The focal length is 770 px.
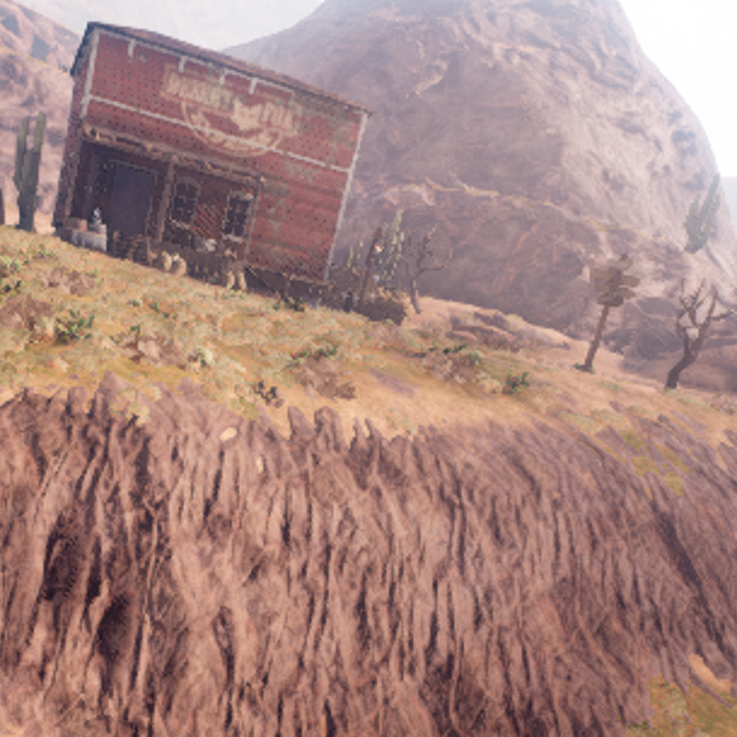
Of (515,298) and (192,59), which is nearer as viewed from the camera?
(192,59)

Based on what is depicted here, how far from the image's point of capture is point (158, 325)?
17.5 metres

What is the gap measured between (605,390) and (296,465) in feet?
33.7

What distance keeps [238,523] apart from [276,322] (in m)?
8.35

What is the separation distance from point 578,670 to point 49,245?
1721cm

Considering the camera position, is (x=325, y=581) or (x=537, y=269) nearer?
(x=325, y=581)

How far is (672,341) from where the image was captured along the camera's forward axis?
44.1 m

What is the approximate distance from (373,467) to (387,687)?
4.06m

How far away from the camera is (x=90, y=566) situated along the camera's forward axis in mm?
11511

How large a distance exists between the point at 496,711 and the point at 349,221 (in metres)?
40.3

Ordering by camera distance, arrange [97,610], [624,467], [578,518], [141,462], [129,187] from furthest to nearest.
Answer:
1. [129,187]
2. [624,467]
3. [578,518]
4. [141,462]
5. [97,610]

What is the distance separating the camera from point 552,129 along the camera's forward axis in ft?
193

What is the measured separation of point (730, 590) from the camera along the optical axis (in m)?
16.7

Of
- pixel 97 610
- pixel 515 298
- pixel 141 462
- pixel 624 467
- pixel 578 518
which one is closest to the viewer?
pixel 97 610

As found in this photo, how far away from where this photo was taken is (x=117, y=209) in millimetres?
34877

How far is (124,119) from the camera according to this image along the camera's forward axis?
27149 mm

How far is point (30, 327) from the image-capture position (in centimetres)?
1536

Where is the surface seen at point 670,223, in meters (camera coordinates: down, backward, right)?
(-9.65, -63.70, 20.74)

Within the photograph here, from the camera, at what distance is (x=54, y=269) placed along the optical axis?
1846cm

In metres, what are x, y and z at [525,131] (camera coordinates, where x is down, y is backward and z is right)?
(-15.35, -58.91, 9.77)

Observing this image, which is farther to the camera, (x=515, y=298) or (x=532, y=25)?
(x=532, y=25)

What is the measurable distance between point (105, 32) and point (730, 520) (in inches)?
920

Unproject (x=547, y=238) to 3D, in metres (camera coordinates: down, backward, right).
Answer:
(-6.48, -45.62, 8.92)
